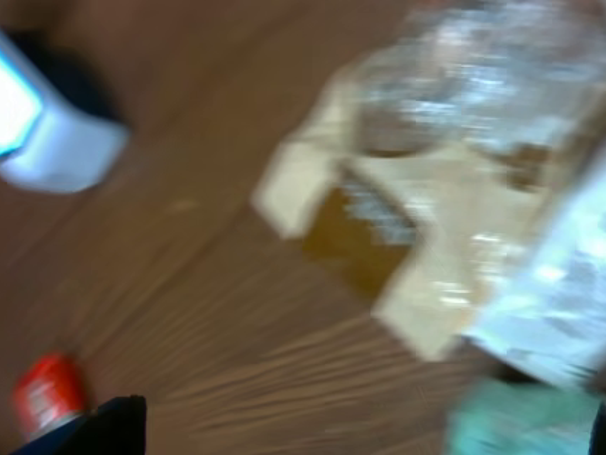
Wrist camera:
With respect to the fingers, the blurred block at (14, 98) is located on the left.
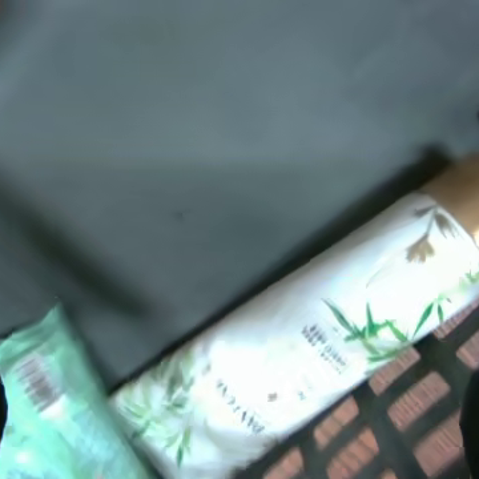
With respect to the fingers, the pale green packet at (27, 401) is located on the left.
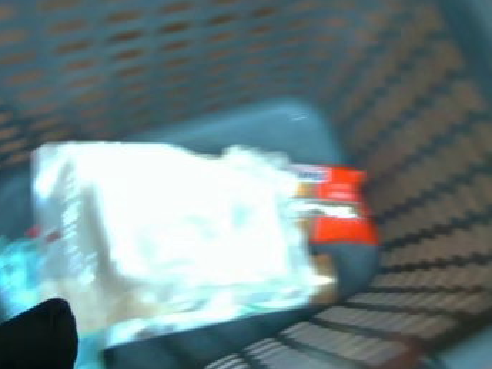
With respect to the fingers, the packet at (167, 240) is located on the left.
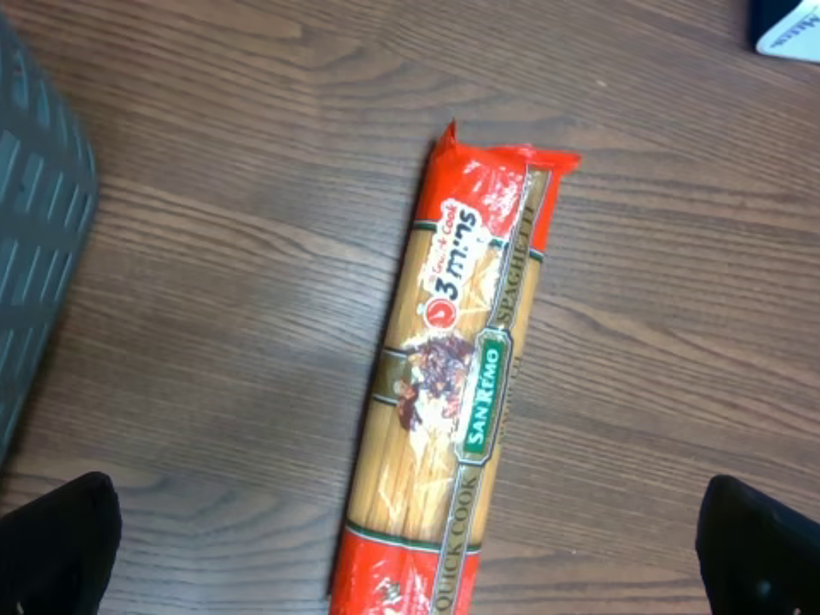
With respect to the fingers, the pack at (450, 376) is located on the right.
